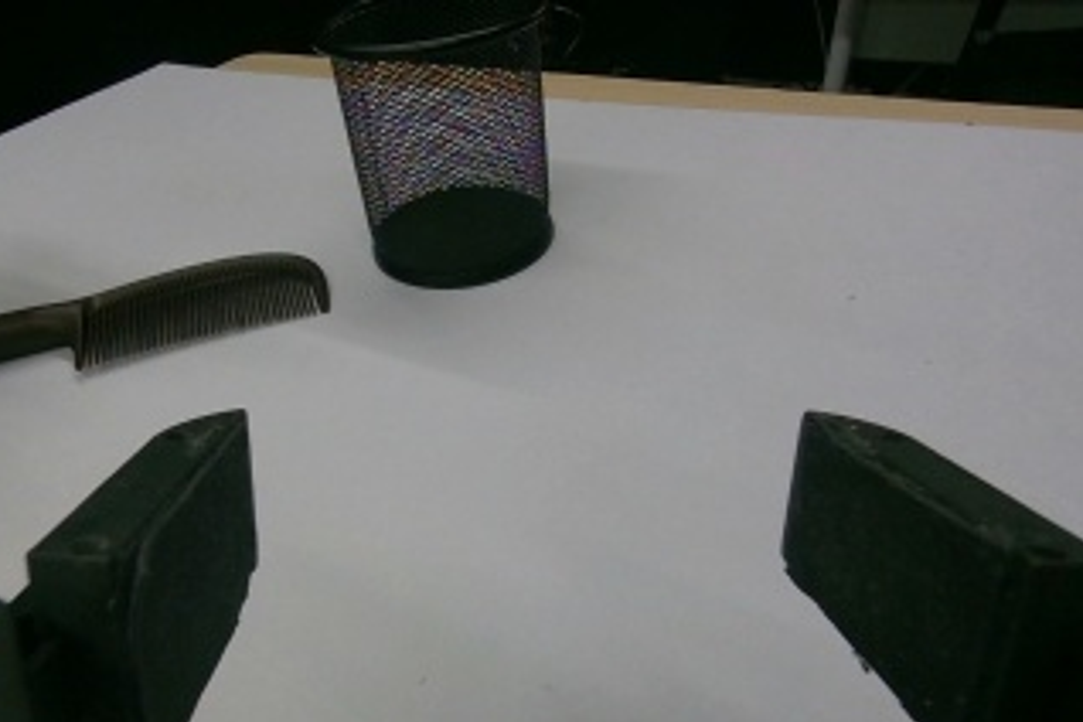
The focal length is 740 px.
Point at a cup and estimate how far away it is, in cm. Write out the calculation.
Pixel: (441, 141)
Edges: (354, 145), (544, 142)
Span in the image = sqrt((544 - 354)**2 + (145 - 142)**2) = 190 px
True span ~ 7.5 cm
Distance from the camera = focal length * true span / span in the image = 740 * 7.5 / 190 = 29.2 cm
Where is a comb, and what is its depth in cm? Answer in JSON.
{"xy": [189, 308], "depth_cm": 31.7}
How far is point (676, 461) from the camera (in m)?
0.23
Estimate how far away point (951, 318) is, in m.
0.26
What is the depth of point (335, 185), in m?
0.41
